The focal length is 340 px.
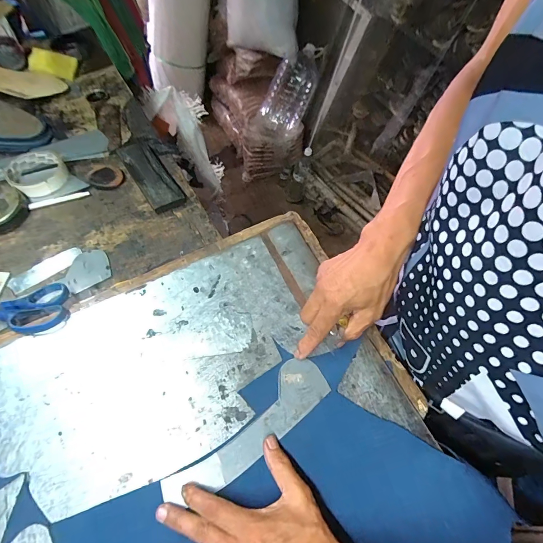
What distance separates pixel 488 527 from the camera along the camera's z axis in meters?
0.329

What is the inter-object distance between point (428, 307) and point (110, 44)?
76.5 cm

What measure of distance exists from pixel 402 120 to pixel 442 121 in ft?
4.463

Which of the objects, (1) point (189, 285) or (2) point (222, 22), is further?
(2) point (222, 22)

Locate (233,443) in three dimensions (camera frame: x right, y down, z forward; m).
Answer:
(-0.041, 0.183, 0.358)

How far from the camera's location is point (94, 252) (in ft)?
1.608

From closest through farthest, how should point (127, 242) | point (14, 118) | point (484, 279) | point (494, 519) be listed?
point (484, 279) → point (494, 519) → point (127, 242) → point (14, 118)

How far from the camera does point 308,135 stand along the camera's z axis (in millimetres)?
1683

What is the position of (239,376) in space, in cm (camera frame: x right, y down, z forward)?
(-3.7, 12.3, 39.2)

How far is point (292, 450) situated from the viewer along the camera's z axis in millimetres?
357

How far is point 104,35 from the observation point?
25.66 inches

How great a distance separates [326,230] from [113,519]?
1.480m

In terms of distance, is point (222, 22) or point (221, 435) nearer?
point (221, 435)

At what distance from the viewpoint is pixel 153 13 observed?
1701 millimetres

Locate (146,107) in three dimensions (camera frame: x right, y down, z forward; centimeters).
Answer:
(-31.7, -41.4, 84.9)

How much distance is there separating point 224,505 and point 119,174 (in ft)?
1.612

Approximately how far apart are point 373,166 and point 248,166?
623mm

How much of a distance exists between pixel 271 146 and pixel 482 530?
1570 mm

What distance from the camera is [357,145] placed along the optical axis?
1.768 metres

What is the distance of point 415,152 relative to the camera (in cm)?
38.4

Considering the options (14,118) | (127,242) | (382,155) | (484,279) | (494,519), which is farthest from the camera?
(382,155)

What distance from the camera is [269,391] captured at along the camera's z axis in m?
0.384

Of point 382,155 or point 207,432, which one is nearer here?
point 207,432
